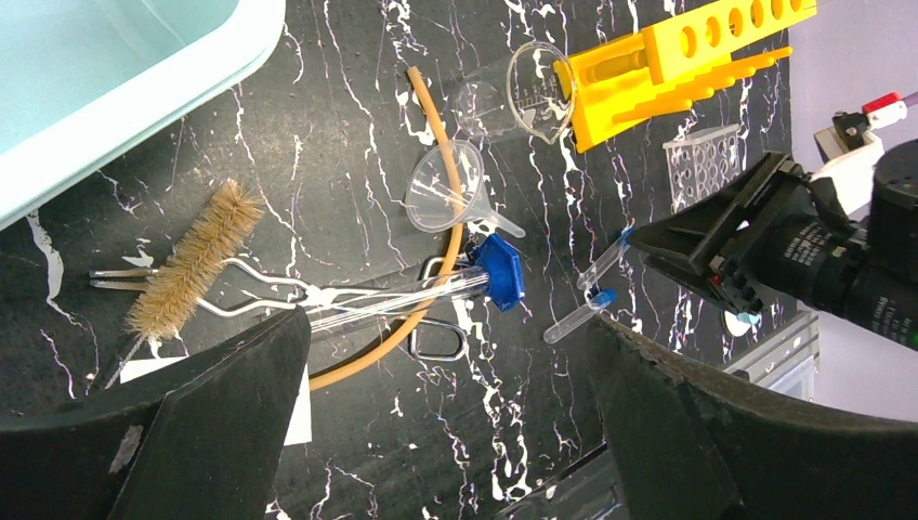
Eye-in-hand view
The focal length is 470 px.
Laterally, the teal bin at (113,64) lies away from the gripper tips by 16.5 centimeters left.
The yellow holed rack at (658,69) lies to the gripper's right.
The teal bin has a depth from the camera of 22.9 centimeters.
